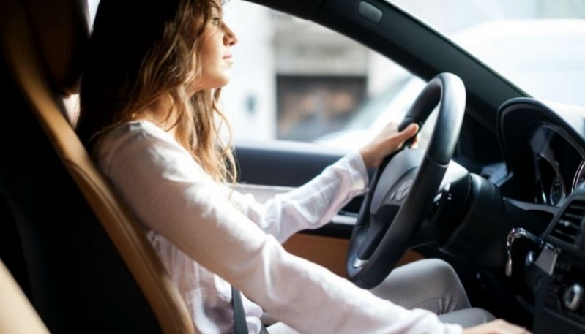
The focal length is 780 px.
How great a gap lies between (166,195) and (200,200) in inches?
2.0

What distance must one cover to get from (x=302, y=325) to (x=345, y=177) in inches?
22.7

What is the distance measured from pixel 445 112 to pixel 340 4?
1.39 ft

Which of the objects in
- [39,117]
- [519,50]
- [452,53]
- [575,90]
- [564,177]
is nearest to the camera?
[39,117]

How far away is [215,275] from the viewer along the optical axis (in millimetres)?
1187

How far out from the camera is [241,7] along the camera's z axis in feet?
21.3

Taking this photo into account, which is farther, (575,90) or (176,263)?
(575,90)

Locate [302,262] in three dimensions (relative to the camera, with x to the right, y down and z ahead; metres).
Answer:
(0.01, 0.13, 1.07)

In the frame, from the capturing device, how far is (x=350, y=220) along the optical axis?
1896mm

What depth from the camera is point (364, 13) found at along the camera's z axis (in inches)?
62.1

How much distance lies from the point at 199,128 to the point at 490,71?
61cm

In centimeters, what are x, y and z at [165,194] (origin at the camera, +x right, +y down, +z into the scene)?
(-18, 4, 107)

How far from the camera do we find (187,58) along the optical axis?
3.89 feet

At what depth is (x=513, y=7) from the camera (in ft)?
9.73

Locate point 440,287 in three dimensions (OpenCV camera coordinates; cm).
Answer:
(28, 23, 145)

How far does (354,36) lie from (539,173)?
46 centimetres

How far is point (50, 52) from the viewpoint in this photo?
3.75ft

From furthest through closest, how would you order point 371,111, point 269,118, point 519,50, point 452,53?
point 269,118
point 371,111
point 519,50
point 452,53

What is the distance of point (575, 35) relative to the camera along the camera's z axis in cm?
230

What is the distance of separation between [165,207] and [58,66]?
0.90ft

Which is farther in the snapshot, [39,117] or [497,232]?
[497,232]

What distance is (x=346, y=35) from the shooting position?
1617 millimetres
